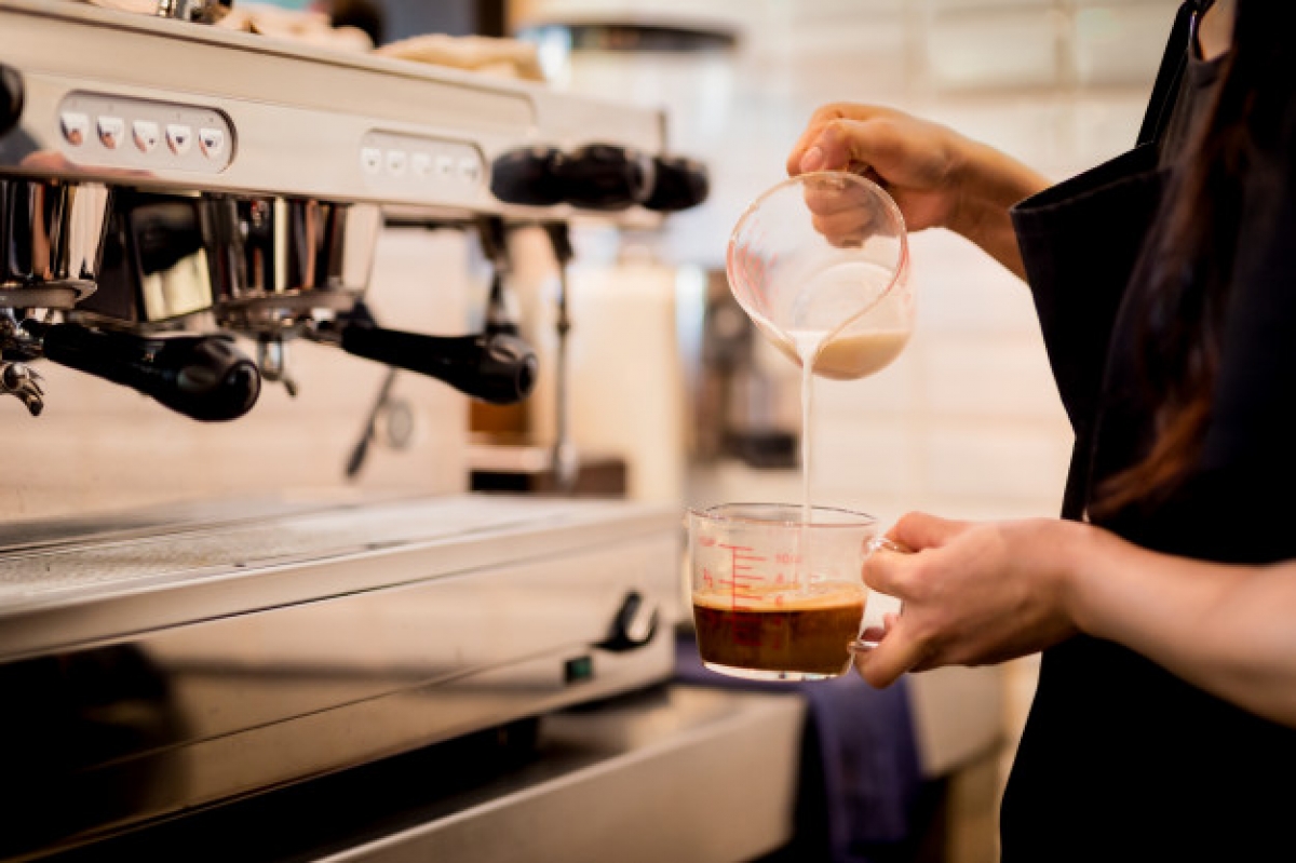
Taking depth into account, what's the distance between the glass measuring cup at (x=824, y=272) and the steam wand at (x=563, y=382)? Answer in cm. Approximately 28.4 cm.
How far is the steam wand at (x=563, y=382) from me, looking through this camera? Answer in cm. Approximately 141.4 cm.
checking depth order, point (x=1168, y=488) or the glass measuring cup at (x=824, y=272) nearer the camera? Point (x=1168, y=488).
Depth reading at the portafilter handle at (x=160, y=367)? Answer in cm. Approximately 106.3 cm.
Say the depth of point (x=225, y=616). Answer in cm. Approximately 105.8 cm.
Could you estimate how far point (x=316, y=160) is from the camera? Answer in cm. Approximately 111.9 cm.
